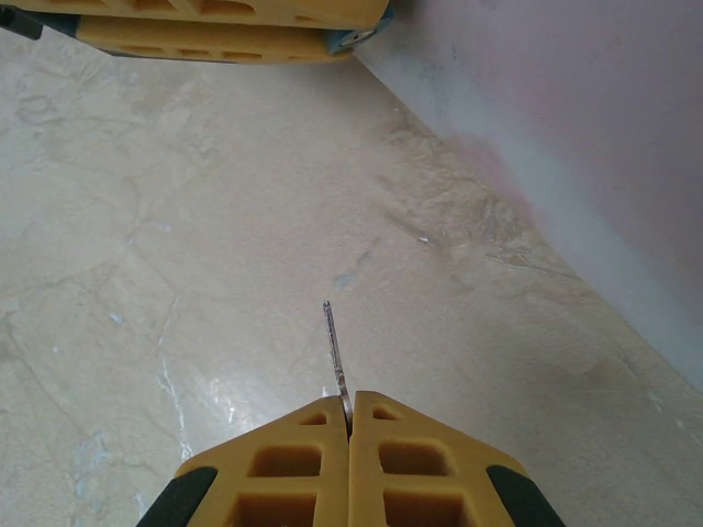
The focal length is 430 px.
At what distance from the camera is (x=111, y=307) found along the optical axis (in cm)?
20.1

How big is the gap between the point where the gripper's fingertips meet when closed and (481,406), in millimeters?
62

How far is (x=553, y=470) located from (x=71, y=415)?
19.4 centimetres

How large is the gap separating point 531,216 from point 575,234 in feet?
0.06

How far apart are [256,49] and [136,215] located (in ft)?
0.49

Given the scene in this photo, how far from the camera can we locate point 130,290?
20.0 cm

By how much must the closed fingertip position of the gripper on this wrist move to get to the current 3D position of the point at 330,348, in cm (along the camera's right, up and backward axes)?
(-0.8, 0.2, -6.6)

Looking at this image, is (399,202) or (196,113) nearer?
(399,202)

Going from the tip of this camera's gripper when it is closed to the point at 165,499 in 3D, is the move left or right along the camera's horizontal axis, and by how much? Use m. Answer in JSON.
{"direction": "left", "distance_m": 0.025}

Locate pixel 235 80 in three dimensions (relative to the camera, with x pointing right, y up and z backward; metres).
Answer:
(-0.058, 0.092, -0.220)

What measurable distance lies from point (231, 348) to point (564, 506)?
12.5 cm

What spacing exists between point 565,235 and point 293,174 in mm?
111

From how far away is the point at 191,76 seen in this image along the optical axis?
9.13 inches

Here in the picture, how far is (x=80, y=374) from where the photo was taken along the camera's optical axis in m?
0.20

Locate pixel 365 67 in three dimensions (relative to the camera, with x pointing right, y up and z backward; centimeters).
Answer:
(0.7, 8.7, -19.5)

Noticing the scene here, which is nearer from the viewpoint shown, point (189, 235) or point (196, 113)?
point (189, 235)

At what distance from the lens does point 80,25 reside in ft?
0.29

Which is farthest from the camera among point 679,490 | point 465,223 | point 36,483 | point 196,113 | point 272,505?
point 196,113

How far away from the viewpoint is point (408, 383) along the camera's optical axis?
0.482ft

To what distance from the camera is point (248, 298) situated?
0.18 metres

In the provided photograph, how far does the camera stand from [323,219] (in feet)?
0.58

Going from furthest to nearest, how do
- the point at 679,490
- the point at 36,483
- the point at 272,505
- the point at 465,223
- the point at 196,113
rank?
1. the point at 196,113
2. the point at 36,483
3. the point at 465,223
4. the point at 679,490
5. the point at 272,505

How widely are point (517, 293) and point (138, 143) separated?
0.20 meters

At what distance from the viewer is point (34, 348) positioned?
0.21m

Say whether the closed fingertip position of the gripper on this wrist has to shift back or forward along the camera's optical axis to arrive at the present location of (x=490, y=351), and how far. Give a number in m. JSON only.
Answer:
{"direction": "forward", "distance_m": 0.048}

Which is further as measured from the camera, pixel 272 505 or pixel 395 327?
pixel 395 327

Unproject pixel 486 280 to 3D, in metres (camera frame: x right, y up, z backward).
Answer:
(0.047, -0.007, -0.149)
